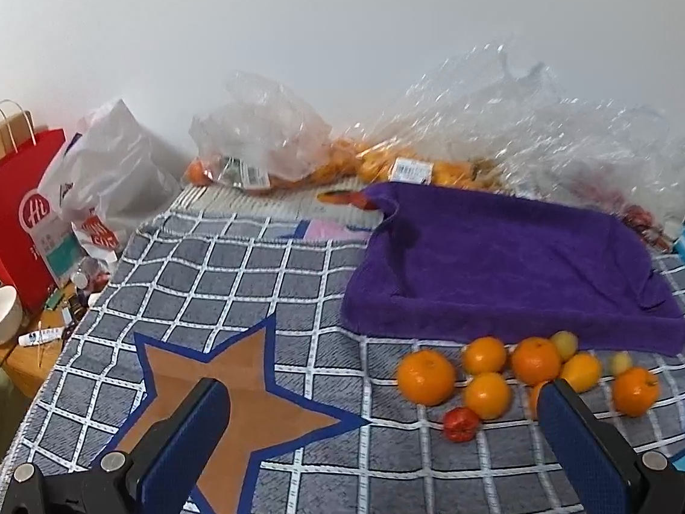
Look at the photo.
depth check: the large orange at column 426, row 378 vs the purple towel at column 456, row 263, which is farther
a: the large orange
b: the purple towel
b
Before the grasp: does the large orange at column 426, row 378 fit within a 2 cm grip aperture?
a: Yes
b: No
b
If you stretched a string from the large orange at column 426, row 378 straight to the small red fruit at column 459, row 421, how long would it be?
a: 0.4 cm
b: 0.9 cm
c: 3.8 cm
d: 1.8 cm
c
